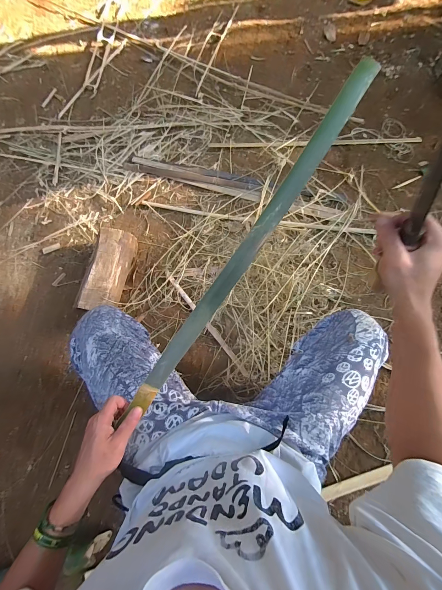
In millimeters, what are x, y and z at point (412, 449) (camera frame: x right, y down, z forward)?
(252, 204, 346)

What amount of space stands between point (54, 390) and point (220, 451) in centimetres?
65.4

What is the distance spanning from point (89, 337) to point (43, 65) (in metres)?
1.487

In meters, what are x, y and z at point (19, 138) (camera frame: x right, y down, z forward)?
(-0.880, -0.681, 1.147)

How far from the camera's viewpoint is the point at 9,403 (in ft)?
2.796

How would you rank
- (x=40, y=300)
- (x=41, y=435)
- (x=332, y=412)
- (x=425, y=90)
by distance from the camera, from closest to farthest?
(x=332, y=412), (x=41, y=435), (x=40, y=300), (x=425, y=90)

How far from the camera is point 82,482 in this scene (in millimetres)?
381

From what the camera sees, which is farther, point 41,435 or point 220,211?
point 220,211

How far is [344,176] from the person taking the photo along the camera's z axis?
1029 millimetres

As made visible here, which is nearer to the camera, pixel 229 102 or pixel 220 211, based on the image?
pixel 220 211

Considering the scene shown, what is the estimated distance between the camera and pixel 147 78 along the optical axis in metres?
1.224

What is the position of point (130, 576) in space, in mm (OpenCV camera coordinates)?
(-78, 240, 224)

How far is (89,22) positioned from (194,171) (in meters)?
1.103

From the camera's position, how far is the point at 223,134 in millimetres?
1115

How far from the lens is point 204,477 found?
1.214 feet

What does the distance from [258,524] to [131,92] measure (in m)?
1.554

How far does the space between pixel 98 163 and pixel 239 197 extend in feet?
1.974

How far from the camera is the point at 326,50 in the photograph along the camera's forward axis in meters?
1.289

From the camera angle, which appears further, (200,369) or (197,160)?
(197,160)

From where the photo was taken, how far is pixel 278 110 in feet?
3.730

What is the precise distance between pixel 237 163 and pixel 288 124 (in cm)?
28.9

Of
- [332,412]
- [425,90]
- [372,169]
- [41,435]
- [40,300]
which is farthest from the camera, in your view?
[425,90]

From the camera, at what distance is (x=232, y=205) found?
1.016 metres
